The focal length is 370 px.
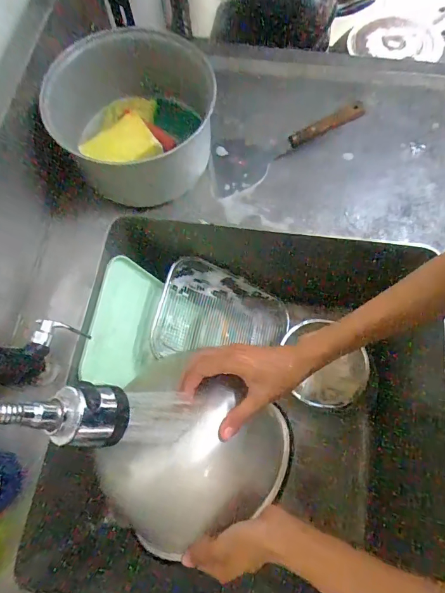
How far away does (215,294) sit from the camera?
788mm

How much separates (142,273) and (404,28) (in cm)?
84.7

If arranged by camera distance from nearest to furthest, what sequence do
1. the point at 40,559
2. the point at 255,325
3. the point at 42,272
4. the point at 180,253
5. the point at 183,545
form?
1. the point at 183,545
2. the point at 40,559
3. the point at 42,272
4. the point at 180,253
5. the point at 255,325

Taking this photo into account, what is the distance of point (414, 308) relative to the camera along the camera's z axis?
14.60 inches

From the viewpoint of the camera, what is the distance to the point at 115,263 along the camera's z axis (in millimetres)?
628

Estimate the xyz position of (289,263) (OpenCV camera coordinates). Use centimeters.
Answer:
(12.0, -5.9, 67.3)

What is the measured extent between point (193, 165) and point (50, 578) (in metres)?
0.592

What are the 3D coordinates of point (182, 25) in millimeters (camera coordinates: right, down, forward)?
(-117, -787, 1086)

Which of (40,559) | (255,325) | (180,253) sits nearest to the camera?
(40,559)

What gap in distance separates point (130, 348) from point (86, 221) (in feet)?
0.768

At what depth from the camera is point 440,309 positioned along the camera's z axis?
0.368 meters

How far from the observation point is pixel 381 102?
64.2 cm

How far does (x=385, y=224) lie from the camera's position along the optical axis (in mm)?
577

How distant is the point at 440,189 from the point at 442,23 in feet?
2.528

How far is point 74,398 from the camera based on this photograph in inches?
10.82

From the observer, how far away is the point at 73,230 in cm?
58.2

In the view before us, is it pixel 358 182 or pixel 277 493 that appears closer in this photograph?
pixel 277 493

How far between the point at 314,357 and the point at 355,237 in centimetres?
26.1

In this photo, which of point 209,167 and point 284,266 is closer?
point 209,167

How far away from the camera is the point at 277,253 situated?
64.9 cm

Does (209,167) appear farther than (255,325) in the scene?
No

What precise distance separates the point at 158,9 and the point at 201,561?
125.7cm

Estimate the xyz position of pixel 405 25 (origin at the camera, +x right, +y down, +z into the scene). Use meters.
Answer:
(0.428, -0.636, 0.876)
